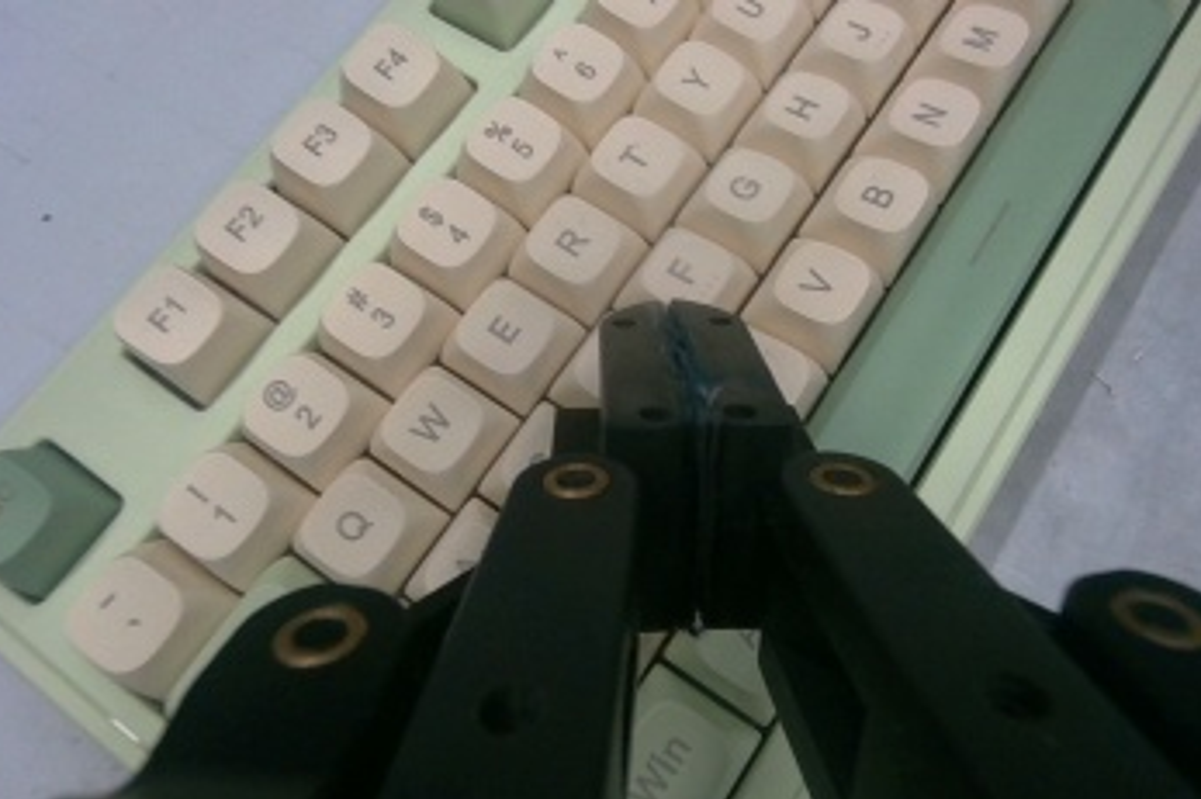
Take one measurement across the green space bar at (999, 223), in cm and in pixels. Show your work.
True size ≈ 1.7 cm
Endpoints: (953, 195), (1044, 251)
Size in the image = sqrt((1044 - 953)^2 + (251 - 195)^2) = 107 px
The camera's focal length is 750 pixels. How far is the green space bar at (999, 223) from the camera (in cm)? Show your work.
Distance = focal length * true size / size in the image = 750 * 1.7 / 107 = 11.9 cm
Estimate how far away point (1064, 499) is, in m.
0.132
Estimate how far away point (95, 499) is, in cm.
11.8
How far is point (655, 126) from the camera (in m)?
0.129
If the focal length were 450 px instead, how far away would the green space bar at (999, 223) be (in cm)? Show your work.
Distance = focal length * true size / size in the image = 450 * 1.7 / 107 = 7.1 cm
